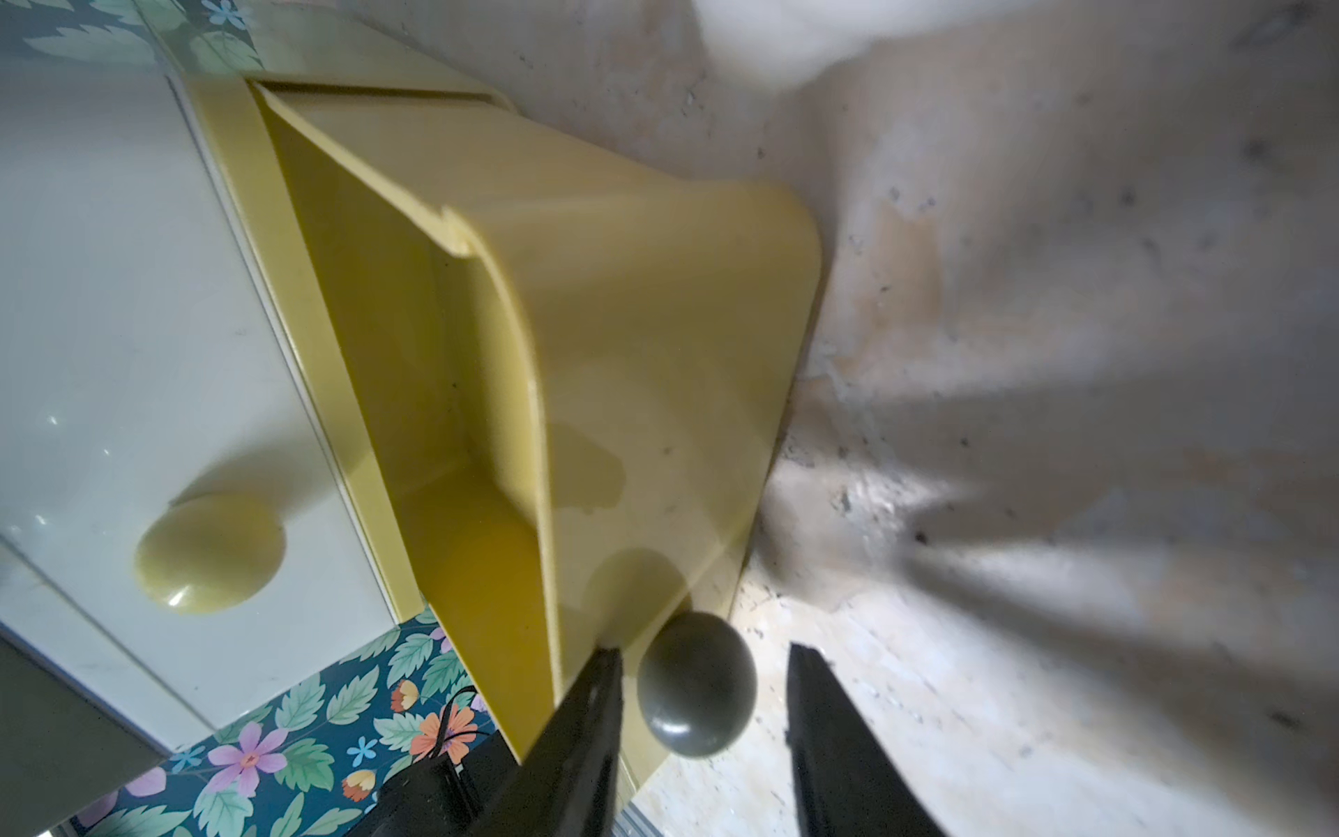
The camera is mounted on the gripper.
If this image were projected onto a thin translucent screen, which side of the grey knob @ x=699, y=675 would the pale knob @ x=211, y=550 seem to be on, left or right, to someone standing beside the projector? Left.
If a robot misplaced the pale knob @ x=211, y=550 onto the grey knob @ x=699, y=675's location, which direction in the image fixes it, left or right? Left.
